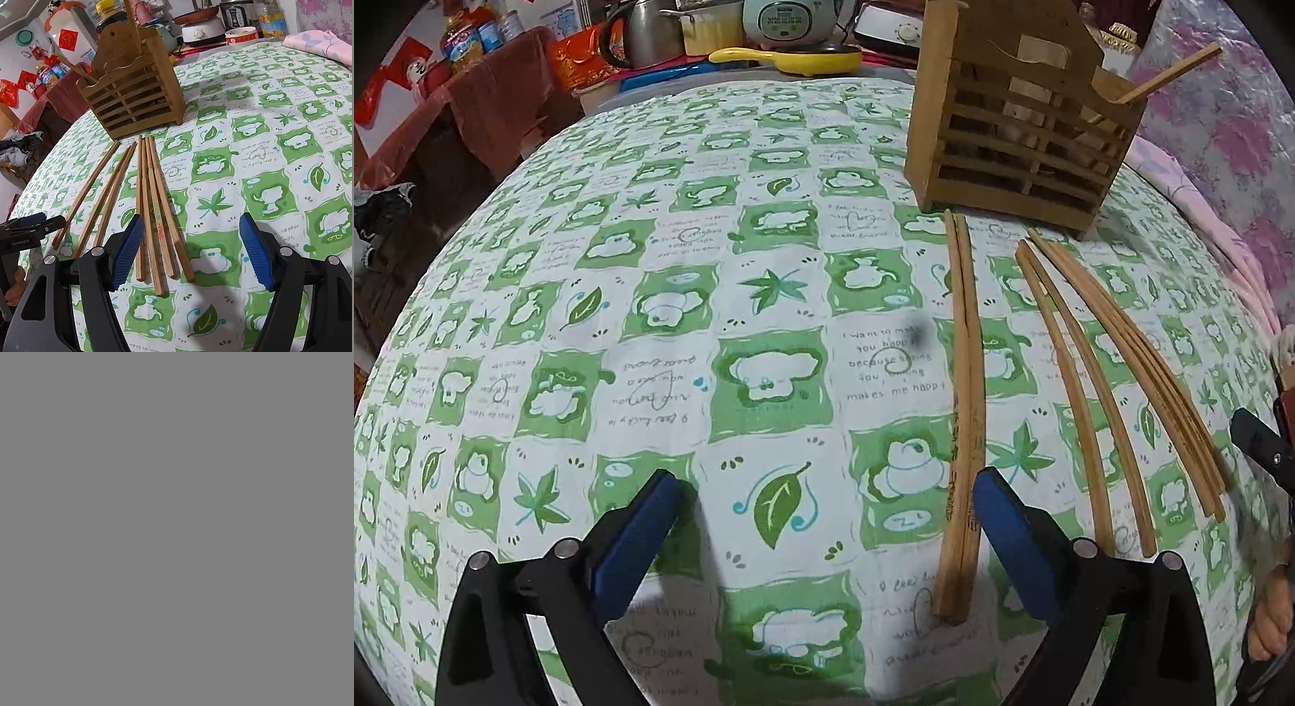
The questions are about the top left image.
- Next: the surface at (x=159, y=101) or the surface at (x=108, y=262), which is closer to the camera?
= surface at (x=108, y=262)
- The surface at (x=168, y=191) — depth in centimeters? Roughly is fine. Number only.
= 18
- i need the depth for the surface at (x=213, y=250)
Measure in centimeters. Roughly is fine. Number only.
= 12
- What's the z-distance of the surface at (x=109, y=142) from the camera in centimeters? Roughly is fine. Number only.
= 33
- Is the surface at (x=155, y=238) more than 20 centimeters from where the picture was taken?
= no
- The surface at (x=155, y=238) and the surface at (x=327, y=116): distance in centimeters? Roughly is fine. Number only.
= 24
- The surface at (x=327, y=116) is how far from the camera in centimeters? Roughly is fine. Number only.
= 14
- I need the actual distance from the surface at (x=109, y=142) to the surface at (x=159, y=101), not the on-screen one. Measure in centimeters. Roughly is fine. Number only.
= 14
